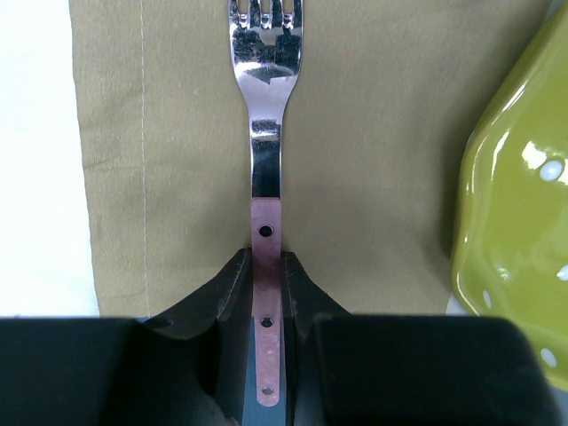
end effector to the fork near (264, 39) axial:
3.2 cm
